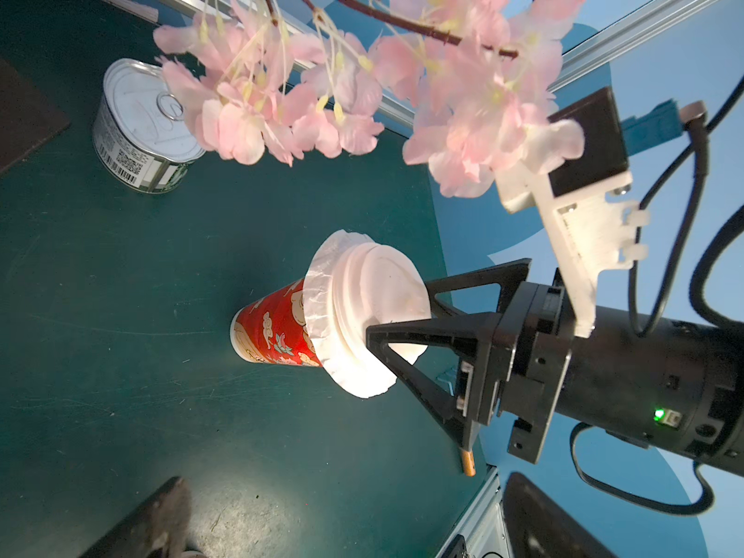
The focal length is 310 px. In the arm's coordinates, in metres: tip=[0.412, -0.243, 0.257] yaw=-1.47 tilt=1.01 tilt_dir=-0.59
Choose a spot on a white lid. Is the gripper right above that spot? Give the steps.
White lid: pixel (146, 109)
Where the gripper would land: (141, 418)
Offset right in the picture ~ -0.040 m
Offset up in the picture ~ 0.216 m
Picture right, in the arm's axes = (cos(yaw), sin(yaw)) = (cos(-1.47), sin(-1.47)) = (0.101, -0.995)
Picture up, in the arm's axes = (-sin(yaw), cos(yaw)) = (0.995, 0.101)
Move = offset right * picture right + offset up * picture up = -0.040 * (0.101, -0.995) + 0.216 * (0.995, 0.101) = (0.211, 0.062) m
New position = tip + move = (0.412, -0.243) + (0.211, 0.062) = (0.623, -0.181) m
Length of the move = sqrt(0.211**2 + 0.062**2) = 0.220 m
Lined up (within 0.02 m)? 0.220 >= 0.02, so no
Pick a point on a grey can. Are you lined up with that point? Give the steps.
Grey can: pixel (146, 146)
Where the gripper would land: (141, 418)
Offset right in the picture ~ -0.036 m
Offset up in the picture ~ 0.189 m
Picture right, in the arm's axes = (cos(yaw), sin(yaw)) = (cos(-1.47), sin(-1.47)) = (0.101, -0.995)
Picture up, in the arm's axes = (-sin(yaw), cos(yaw)) = (0.995, 0.101)
Move = offset right * picture right + offset up * picture up = -0.036 * (0.101, -0.995) + 0.189 * (0.995, 0.101) = (0.184, 0.055) m
New position = tip + move = (0.412, -0.243) + (0.184, 0.055) = (0.596, -0.188) m
Length of the move = sqrt(0.184**2 + 0.055**2) = 0.192 m
Lined up (within 0.02 m)? 0.192 >= 0.02, so no
